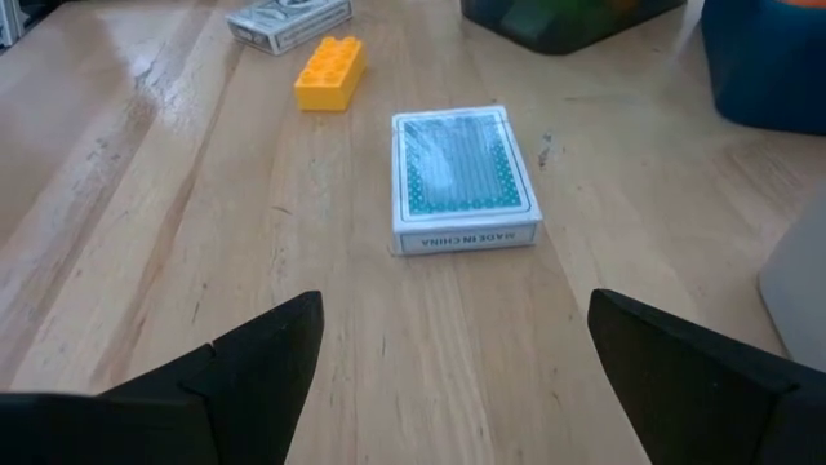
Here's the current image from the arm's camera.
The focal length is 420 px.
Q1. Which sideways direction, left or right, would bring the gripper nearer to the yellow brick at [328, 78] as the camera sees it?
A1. left

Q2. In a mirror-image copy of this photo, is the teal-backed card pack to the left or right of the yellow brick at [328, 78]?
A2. left

